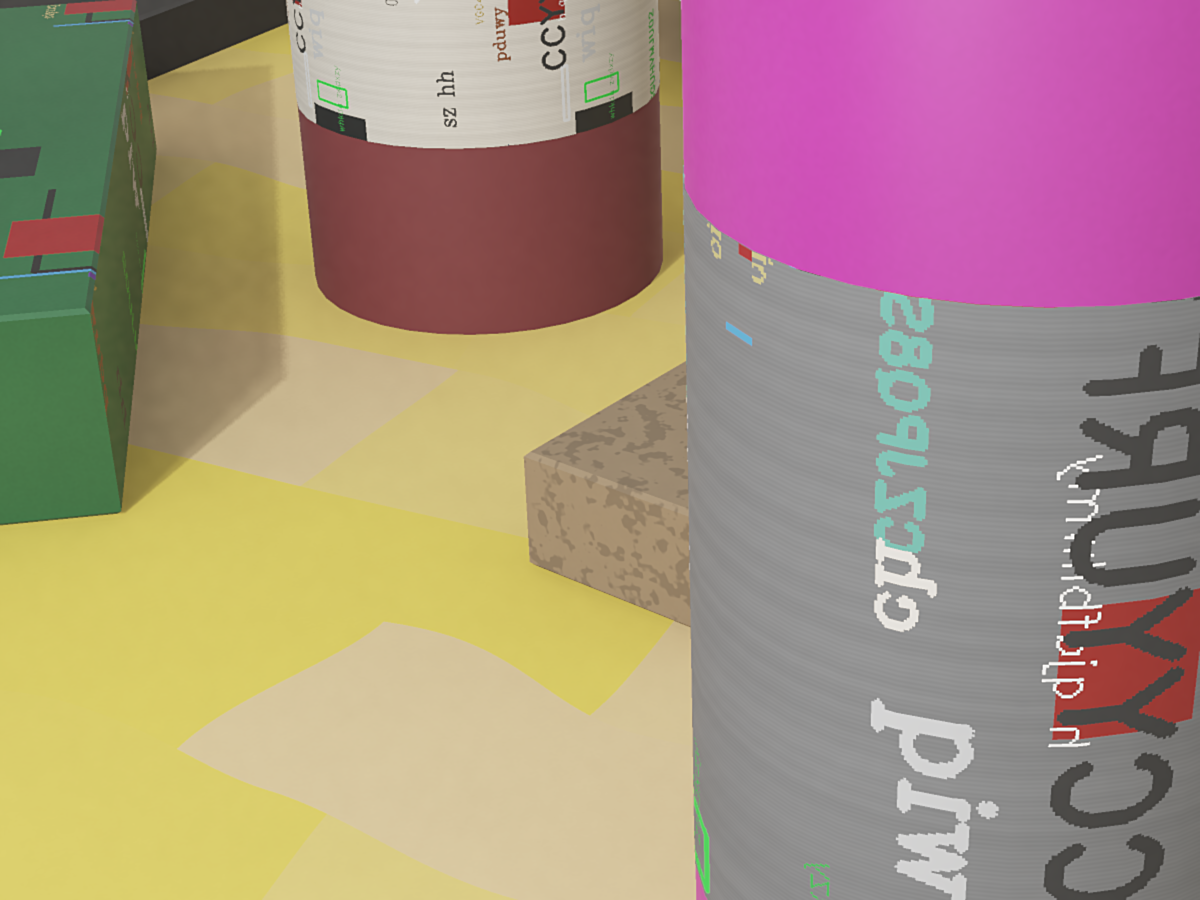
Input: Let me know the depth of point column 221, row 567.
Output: 36.1 cm
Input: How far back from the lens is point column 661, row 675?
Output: 32.8 cm
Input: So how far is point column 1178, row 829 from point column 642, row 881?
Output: 10.7 cm
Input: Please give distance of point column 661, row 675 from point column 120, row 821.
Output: 8.3 cm
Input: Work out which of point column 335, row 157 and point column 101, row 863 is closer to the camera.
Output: Point column 101, row 863
